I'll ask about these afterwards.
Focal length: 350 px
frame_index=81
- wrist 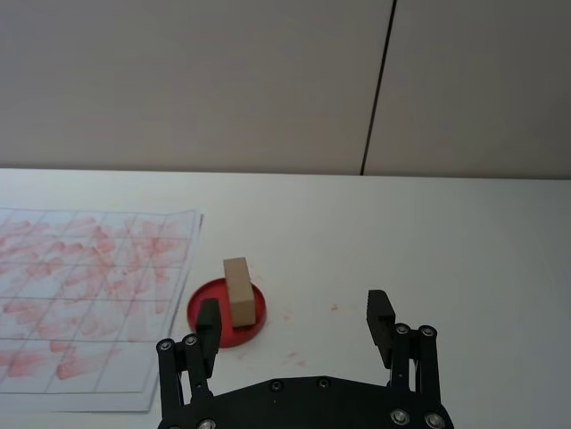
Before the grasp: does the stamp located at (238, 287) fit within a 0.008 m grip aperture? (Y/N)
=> N.
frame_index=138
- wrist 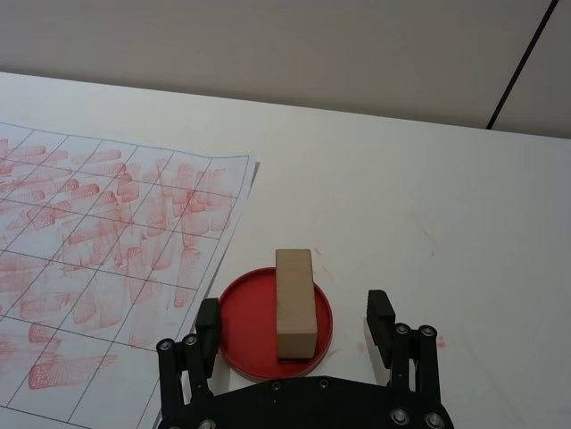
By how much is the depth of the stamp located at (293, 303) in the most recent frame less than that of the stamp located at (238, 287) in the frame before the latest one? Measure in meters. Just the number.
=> 0.102
